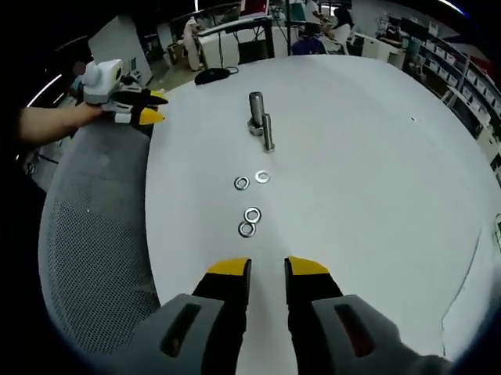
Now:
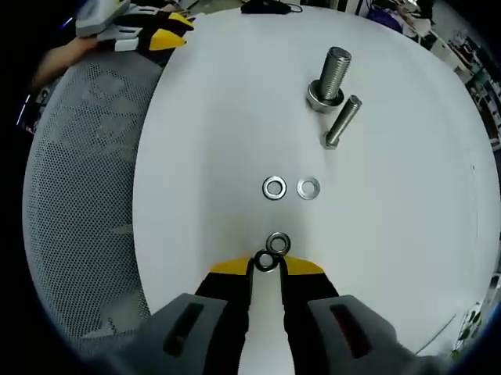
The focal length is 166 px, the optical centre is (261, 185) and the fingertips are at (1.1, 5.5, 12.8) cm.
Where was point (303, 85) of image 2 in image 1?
[245, 123]
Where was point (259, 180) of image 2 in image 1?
[231, 182]
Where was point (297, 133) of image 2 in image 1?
[247, 150]
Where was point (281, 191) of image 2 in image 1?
[246, 183]
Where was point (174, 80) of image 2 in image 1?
[161, 145]
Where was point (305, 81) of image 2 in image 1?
[246, 120]
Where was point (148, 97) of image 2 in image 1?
[142, 162]
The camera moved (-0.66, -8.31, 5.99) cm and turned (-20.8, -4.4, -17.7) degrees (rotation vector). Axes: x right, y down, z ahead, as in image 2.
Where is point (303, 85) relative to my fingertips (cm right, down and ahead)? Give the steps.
In image 1: (245, 123)
Lens distortion: too large to triangulate
Depth ≈ 15.4 cm
Right of the camera ≈ 4.6 cm
Down from the camera ≈ -11.1 cm
From the fingertips = (right, down, depth) − fingertips = (4.6, -11.1, 15.4) − (1.1, 5.5, 12.8) = (3.5, -16.6, 2.6) cm
Between the fingers? no
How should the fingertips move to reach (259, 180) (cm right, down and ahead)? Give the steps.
In image 1: (231, 182)
Lens distortion: small
With the camera's turn undone = (231, 182) rotated by (20.8, 4.4, 17.7) degrees = (254, 112)
Disparity in y = 112 − 180 = -68 px
Pixels from centre = 112 − 185 = -73 px
Depth = (focal length × move down − pixels from centre × move ahead) / disparity = (166 × (-8.31) − (-73) × 5.99) / (-68) = (-1379.46 − (-437.27)) / (-68) = -942.19 / (-68) = 13.9 cm
Right of the camera = (x − centre x) × depth / focal length = (259 − 261) × 13.9 / 166 = -0.2 cm
Down from the camera = (y − centre y) × depth / focal length = (180 − 185) × 13.9 / 166 = -0.4 cm
From the fingertips = (right, down, depth) − fingertips = (-0.2, -0.4, 13.9) − (1.1, 5.5, 12.8) = (-1.3, -5.9, 1.1) cm
Between the fingers? no
